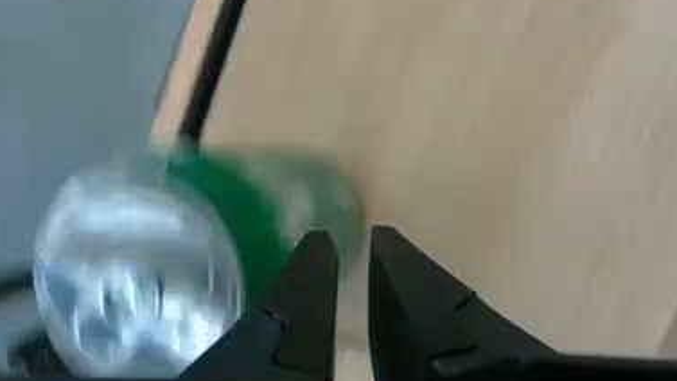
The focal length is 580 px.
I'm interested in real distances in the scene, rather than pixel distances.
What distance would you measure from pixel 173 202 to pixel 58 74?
135.9 centimetres

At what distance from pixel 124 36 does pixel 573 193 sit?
121.9 centimetres

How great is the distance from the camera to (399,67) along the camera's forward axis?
22.7cm

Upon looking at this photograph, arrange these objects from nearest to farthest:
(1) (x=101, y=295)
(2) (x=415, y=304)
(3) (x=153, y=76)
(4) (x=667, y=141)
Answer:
(2) (x=415, y=304) → (1) (x=101, y=295) → (4) (x=667, y=141) → (3) (x=153, y=76)

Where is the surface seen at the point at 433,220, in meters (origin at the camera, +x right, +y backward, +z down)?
(0.036, -0.229, 0.011)

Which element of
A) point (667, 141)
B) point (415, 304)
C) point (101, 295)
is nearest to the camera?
point (415, 304)

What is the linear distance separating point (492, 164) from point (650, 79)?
6.0cm

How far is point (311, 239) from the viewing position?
98mm

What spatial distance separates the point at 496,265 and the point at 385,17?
104 millimetres

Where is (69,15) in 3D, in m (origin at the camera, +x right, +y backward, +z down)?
(-0.625, -1.275, -0.406)

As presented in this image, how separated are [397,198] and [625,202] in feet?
0.26

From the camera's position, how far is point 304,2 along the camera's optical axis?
0.767 ft

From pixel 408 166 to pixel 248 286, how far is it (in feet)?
0.40

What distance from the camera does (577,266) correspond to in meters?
0.22

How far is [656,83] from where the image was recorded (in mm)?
209

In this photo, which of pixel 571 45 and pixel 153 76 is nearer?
pixel 571 45

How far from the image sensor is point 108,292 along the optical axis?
0.399 feet

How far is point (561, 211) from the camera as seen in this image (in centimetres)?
21.8

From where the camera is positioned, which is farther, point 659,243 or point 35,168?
point 35,168

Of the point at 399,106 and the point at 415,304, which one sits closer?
the point at 415,304

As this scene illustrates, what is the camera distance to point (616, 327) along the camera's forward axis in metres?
0.22

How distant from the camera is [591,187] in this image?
216 millimetres

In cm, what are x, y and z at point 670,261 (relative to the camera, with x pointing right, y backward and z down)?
(11.4, -21.2, 2.4)
